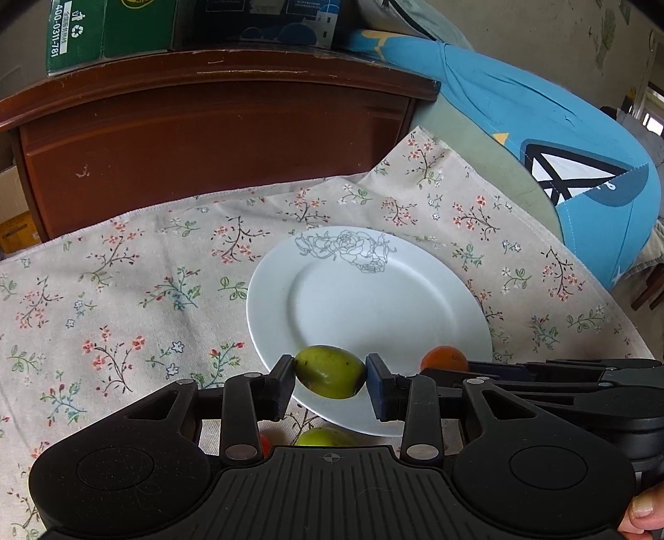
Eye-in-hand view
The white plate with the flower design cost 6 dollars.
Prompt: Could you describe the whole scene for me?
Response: A black two-jawed gripper holds a green, oval fruit in front of a white plate resting on a floral cloth. A small orange round item sits near the plate's edge, and another green item is partly hidden behind the gripper. Behind the cloth are a reddish-brown wooden panel with boxes on top and a bright blue fabric item with a cartoon-like design.

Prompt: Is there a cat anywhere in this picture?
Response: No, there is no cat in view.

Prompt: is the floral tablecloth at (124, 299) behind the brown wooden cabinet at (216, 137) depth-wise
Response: No.

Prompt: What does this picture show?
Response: It shows a black gripper holding a green fruit over a white plate on a flower-patterned cloth.

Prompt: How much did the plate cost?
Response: 6 dollars

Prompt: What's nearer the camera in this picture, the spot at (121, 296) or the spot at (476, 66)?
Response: The spot at (121, 296).

